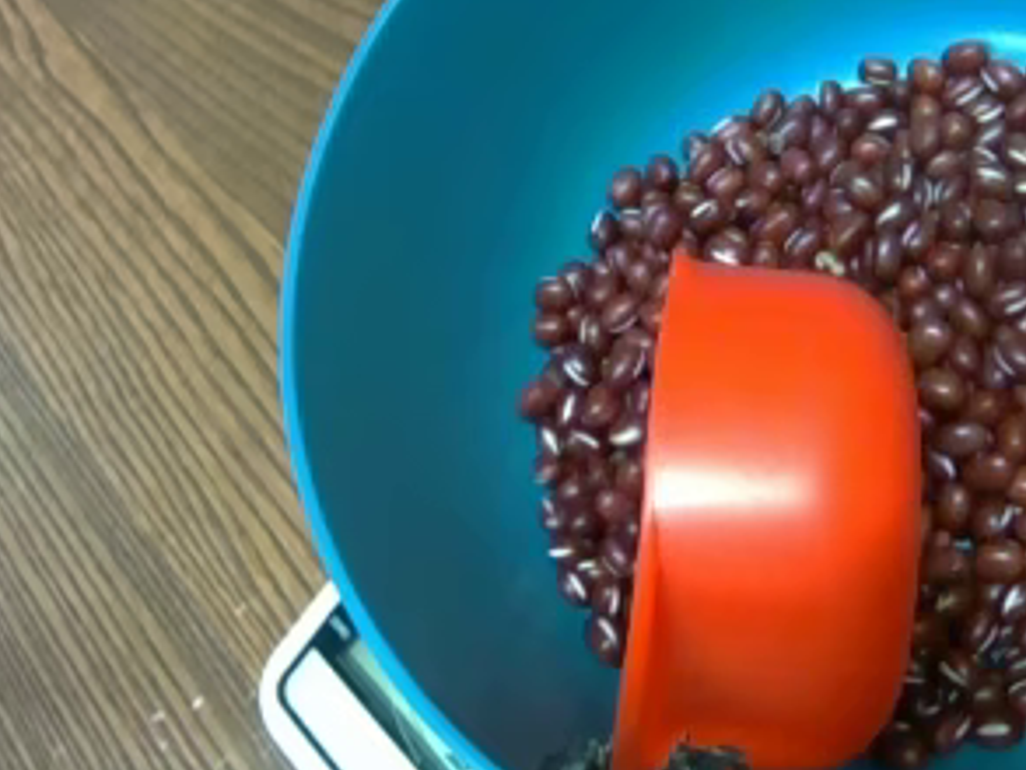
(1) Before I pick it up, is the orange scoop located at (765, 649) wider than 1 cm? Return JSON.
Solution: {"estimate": true}
